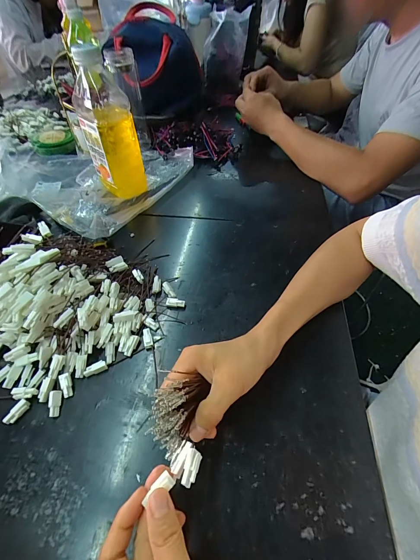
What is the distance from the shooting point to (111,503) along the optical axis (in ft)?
0.787

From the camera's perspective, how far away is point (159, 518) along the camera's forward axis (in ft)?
0.597

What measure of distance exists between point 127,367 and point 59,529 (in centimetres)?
14.3

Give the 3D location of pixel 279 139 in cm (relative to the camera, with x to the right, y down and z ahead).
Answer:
(14.8, -29.9, 58.1)

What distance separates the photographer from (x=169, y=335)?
344mm

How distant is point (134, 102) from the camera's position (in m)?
0.665

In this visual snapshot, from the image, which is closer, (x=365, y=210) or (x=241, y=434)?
(x=241, y=434)

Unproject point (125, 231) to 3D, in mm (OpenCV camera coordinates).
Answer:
(-166, -96, 539)

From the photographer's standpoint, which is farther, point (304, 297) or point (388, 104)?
point (388, 104)

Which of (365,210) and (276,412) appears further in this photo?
(365,210)

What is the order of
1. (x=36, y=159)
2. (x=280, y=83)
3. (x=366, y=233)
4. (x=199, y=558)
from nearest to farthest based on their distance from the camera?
1. (x=199, y=558)
2. (x=366, y=233)
3. (x=36, y=159)
4. (x=280, y=83)

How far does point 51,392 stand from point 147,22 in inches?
31.49

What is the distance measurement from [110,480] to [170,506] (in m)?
0.093

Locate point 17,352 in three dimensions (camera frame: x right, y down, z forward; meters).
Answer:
(-0.217, 0.081, 0.308)

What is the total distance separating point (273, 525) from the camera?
0.748ft

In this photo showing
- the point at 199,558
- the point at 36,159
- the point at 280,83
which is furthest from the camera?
the point at 280,83

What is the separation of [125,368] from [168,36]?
0.744 metres

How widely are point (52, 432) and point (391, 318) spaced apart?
1320 millimetres

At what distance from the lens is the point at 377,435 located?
30.7 centimetres

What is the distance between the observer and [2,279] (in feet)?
1.072

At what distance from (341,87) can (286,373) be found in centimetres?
86.6

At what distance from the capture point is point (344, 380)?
1.000 feet

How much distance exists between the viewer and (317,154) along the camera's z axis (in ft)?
1.788
